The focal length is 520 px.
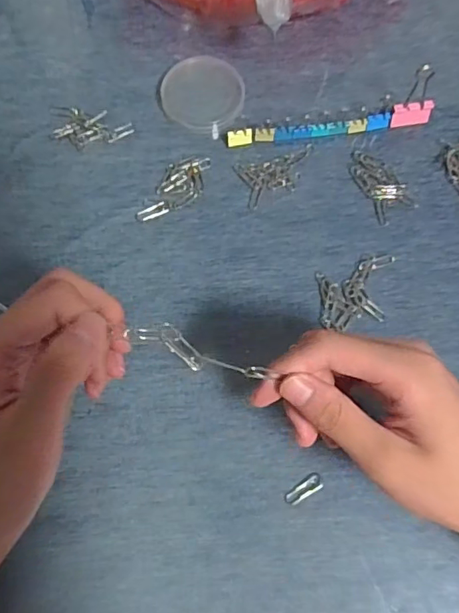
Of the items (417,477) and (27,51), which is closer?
(417,477)

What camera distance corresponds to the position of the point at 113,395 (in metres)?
0.350

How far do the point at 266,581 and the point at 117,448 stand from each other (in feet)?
0.408

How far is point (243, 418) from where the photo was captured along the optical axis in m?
0.351

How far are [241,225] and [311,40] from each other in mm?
196

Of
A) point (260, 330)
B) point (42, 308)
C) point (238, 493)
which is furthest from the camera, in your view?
point (260, 330)

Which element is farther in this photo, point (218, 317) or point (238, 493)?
point (218, 317)

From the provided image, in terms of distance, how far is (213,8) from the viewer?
1.471 ft

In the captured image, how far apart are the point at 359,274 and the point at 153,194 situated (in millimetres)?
169

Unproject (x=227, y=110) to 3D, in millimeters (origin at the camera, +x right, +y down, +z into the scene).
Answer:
(-2, -162, 432)

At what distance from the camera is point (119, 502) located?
0.331 meters

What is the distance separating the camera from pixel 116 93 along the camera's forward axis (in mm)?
436

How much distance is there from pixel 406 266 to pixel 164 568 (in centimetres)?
26.8

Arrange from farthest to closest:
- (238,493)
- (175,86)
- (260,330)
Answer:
(175,86) → (260,330) → (238,493)

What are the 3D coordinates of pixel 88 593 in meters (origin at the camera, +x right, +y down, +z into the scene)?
(-0.087, 0.176, 0.313)

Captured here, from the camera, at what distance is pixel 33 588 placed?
31.1 cm

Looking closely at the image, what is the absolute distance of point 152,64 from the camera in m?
0.448

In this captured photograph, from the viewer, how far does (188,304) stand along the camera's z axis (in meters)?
0.376

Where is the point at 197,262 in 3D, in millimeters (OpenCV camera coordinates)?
(-24, -33, 388)

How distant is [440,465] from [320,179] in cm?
24.8

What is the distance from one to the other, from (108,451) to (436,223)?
0.974ft

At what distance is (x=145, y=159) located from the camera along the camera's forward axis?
415 millimetres

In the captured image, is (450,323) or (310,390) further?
(450,323)
